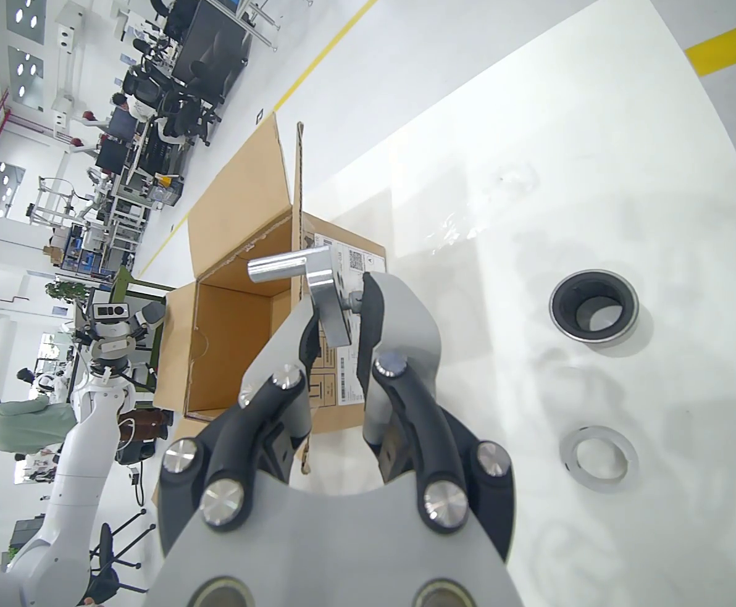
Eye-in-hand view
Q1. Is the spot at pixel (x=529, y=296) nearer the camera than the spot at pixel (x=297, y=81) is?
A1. yes

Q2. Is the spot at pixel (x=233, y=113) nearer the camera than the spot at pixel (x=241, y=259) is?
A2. no

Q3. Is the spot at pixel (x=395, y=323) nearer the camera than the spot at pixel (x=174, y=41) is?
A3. yes

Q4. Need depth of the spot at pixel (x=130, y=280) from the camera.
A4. approx. 162 centimetres

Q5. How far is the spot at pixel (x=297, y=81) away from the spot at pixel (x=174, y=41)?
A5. approx. 229 centimetres

